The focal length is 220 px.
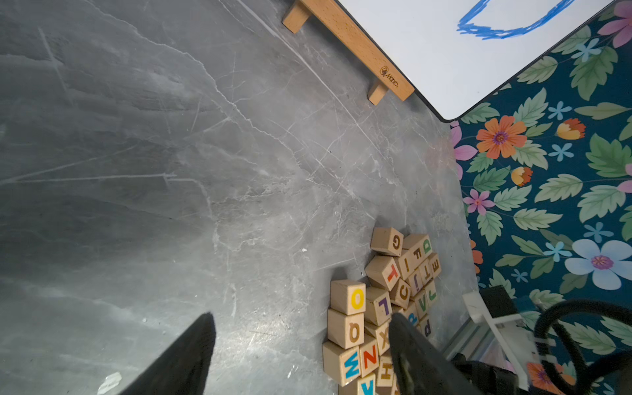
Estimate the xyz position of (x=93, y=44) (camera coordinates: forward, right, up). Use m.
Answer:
(0.163, -0.156, 0.107)

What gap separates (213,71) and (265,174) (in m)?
0.103

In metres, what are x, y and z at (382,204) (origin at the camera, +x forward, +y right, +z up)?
(0.337, 0.118, -0.008)

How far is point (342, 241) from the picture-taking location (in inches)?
11.07

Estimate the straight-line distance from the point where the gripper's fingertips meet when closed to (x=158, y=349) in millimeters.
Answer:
141

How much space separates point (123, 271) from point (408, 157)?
1.347 feet

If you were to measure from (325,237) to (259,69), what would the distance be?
0.192 meters

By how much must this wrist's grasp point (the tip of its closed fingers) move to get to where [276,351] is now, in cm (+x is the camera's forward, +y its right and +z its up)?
(12.1, -2.8, -9.0)

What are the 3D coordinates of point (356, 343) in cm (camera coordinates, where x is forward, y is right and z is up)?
(23.5, 5.5, -14.5)

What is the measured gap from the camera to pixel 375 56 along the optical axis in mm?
277

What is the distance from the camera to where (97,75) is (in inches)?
6.39

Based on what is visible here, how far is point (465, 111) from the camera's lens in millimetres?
356

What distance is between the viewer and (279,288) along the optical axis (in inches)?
8.88

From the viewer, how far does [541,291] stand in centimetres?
47.4

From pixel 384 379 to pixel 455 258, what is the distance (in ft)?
1.002

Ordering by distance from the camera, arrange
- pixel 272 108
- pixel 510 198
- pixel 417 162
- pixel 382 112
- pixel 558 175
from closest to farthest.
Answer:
pixel 272 108 → pixel 382 112 → pixel 417 162 → pixel 558 175 → pixel 510 198

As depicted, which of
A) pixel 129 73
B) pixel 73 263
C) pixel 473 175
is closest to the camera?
pixel 73 263

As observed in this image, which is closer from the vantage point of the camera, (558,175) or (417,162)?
(417,162)

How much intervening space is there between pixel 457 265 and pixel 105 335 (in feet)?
1.783

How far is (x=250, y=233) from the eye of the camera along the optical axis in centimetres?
21.5

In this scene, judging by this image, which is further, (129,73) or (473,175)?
(473,175)

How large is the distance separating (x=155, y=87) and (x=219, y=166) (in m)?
0.077

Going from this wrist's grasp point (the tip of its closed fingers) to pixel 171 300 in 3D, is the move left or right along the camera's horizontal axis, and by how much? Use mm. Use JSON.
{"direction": "left", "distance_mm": 105}

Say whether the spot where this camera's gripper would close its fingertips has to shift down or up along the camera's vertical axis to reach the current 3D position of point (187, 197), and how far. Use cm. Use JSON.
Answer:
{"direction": "up", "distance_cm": 5.1}

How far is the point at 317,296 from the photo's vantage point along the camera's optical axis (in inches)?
9.84

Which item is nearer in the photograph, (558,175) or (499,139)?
(558,175)

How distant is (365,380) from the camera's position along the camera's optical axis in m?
0.238
